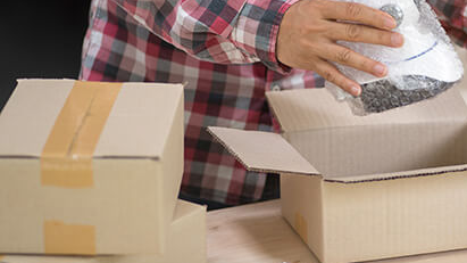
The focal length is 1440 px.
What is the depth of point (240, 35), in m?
1.598
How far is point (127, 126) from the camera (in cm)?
140.0
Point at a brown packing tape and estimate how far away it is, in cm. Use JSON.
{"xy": [77, 134], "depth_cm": 138.4}
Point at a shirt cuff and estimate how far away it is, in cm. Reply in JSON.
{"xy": [261, 26], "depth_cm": 158.4}
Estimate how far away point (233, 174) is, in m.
1.863
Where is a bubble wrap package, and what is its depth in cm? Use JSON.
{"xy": [406, 60], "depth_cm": 152.7}
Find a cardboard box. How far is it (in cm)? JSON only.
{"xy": [401, 171], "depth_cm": 168.2}
